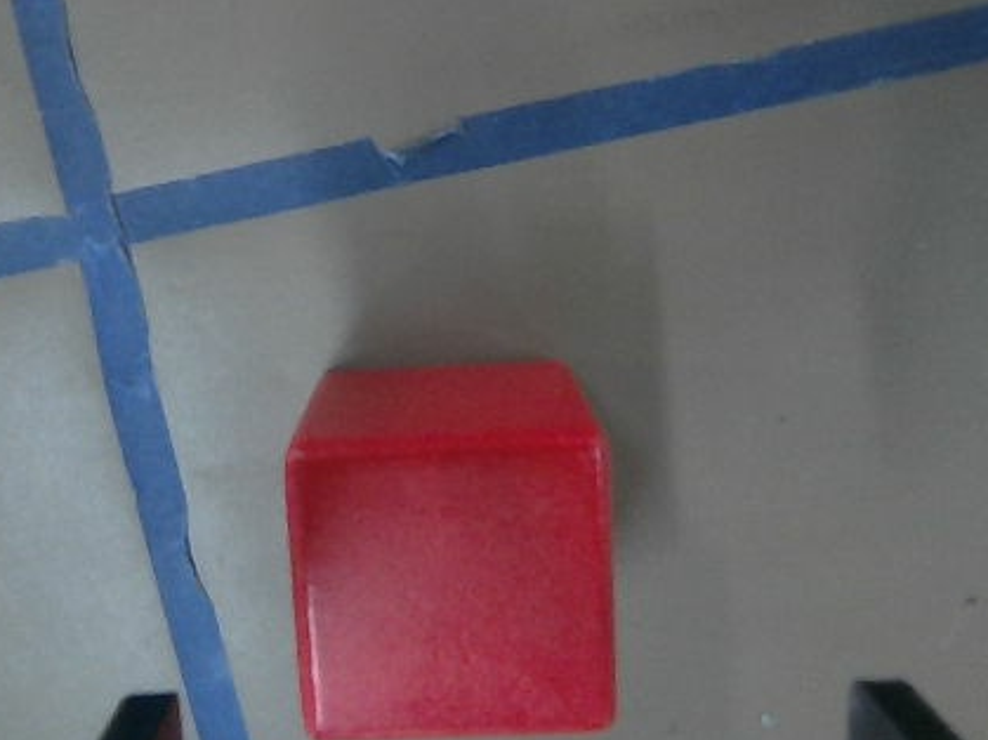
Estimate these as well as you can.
The camera is separated from the red block by 0.166 m.
Edge to edge, the red block spans 0.048 m.
